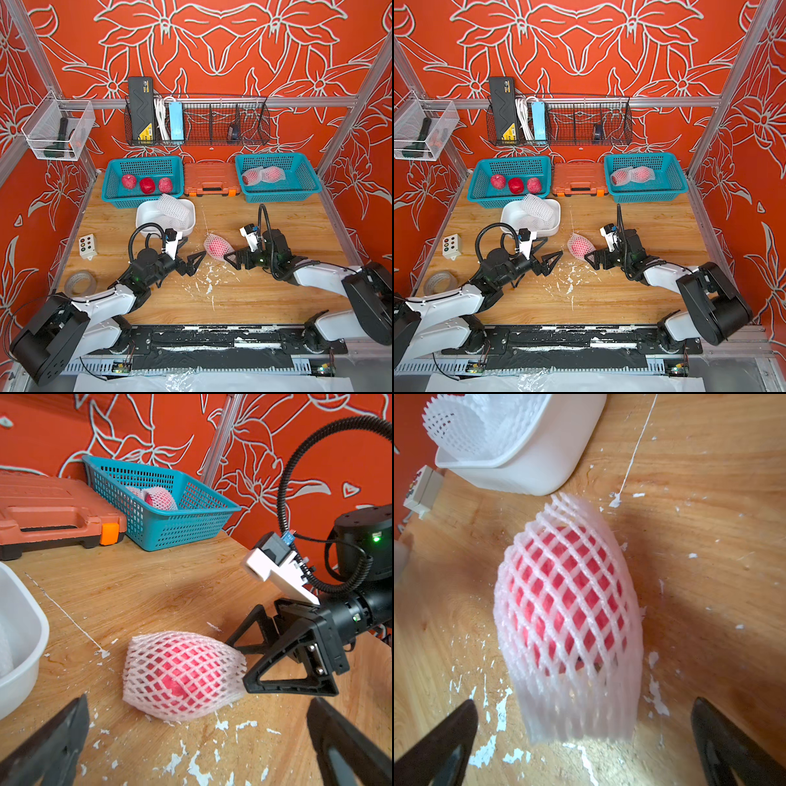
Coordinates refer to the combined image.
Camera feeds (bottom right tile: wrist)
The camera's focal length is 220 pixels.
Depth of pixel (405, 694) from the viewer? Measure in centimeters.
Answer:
I'd estimate 28.3 centimeters.
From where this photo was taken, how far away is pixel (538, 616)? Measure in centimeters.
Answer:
Around 9.9 centimeters.
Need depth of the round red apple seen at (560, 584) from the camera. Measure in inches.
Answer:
That's 4.0 inches.
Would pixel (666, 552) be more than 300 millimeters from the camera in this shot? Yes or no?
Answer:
no
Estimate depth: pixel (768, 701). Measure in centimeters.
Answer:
The depth is 10.5 centimeters.
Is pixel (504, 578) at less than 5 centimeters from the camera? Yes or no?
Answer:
no
